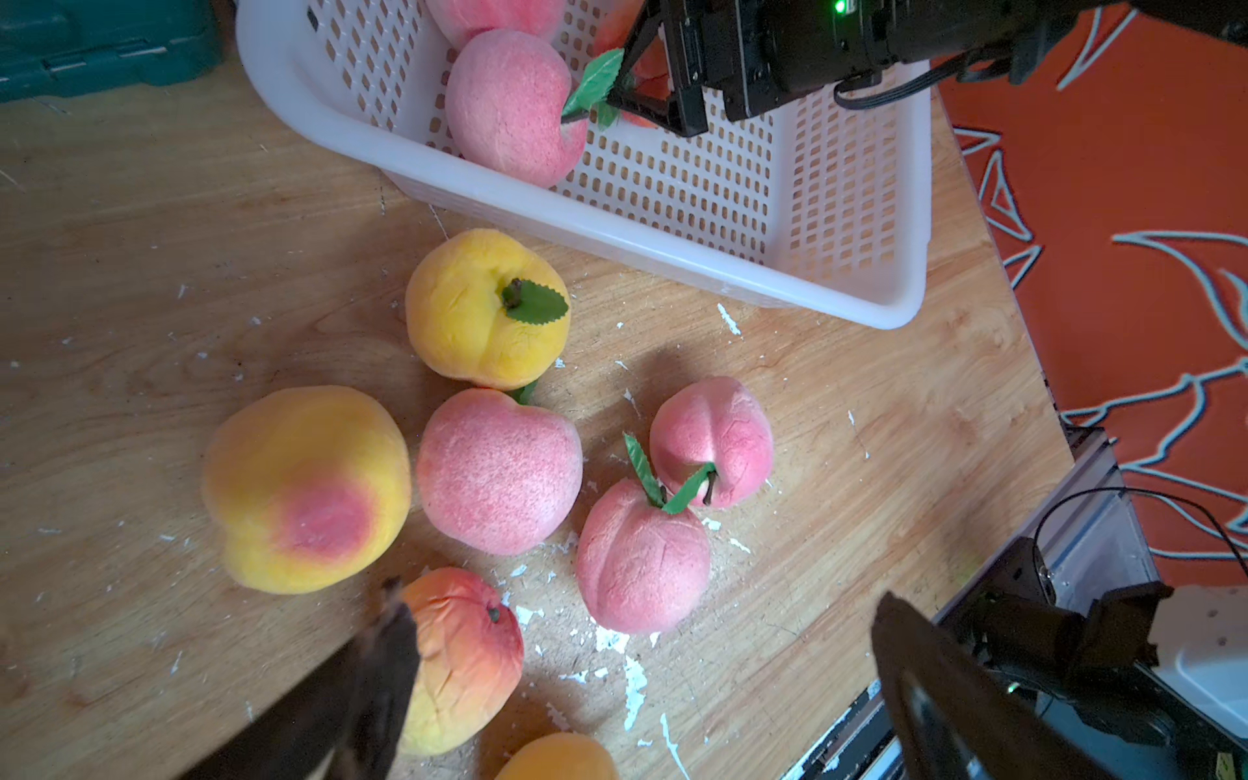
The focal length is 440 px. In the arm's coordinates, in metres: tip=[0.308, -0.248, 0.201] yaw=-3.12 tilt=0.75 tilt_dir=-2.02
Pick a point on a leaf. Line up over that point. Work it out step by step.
Leaf: at (639, 459)
Spot straight below the gripper: (529, 538)
Offset right in the image ~ 0.059 m
Offset up in the image ~ 0.035 m
Image right, in the arm's axes = (cos(yaw), sin(yaw)) = (cos(-3.12), sin(-3.12)) = (-1.000, -0.022)
Image up, in the arm's axes = (-sin(yaw), cos(yaw)) = (0.022, -1.000)
Move = offset right * image right + offset up * image up = 0.059 * (-1.000, -0.022) + 0.035 * (0.022, -1.000) = (-0.058, -0.036) m
Target = tip + move = (0.308, -0.248) + (-0.058, -0.036) = (0.250, -0.284) m
Length of the move = sqrt((-0.058)**2 + (-0.036)**2) = 0.068 m
Lined up before the move (within 0.02 m)? 0.068 >= 0.02, so no
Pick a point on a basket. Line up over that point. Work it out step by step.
Basket: at (777, 209)
Spot straight below the gripper: (529, 538)
Offset right in the image ~ 0.201 m
Offset up in the image ~ 0.227 m
Image right, in the arm's axes = (cos(yaw), sin(yaw)) = (cos(-3.12), sin(-3.12)) = (-1.000, -0.022)
Image up, in the arm's axes = (-sin(yaw), cos(yaw)) = (0.022, -1.000)
Move = offset right * image right + offset up * image up = 0.201 * (-1.000, -0.022) + 0.227 * (0.022, -1.000) = (-0.196, -0.231) m
Target = tip + move = (0.308, -0.248) + (-0.196, -0.231) = (0.112, -0.479) m
Length of the move = sqrt((-0.196)**2 + (-0.231)**2) = 0.303 m
Lined up before the move (within 0.02 m)? 0.303 >= 0.02, so no
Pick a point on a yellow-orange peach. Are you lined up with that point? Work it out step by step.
Yellow-orange peach: at (305, 461)
Spot straight below the gripper: (529, 538)
Offset right in the image ~ -0.088 m
Offset up in the image ~ 0.033 m
Image right, in the arm's axes = (cos(yaw), sin(yaw)) = (cos(-3.12), sin(-3.12)) = (-1.000, -0.022)
Image up, in the arm's axes = (-sin(yaw), cos(yaw)) = (0.022, -1.000)
Move = offset right * image right + offset up * image up = -0.088 * (-1.000, -0.022) + 0.033 * (0.022, -1.000) = (0.089, -0.031) m
Target = tip + move = (0.308, -0.248) + (0.089, -0.031) = (0.397, -0.279) m
Length of the move = sqrt(0.089**2 + (-0.031)**2) = 0.094 m
Lined up (within 0.02 m)? 0.094 >= 0.02, so no
